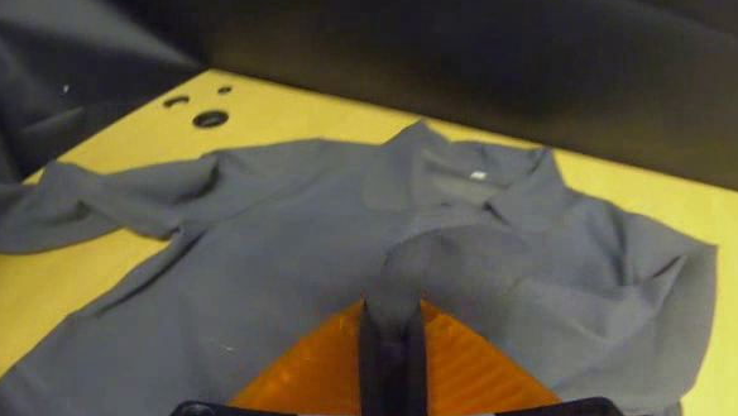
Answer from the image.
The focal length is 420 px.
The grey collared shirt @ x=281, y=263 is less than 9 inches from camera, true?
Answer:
nope
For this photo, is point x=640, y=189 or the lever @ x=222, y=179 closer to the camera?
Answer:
not in view
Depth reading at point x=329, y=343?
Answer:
4.6 inches
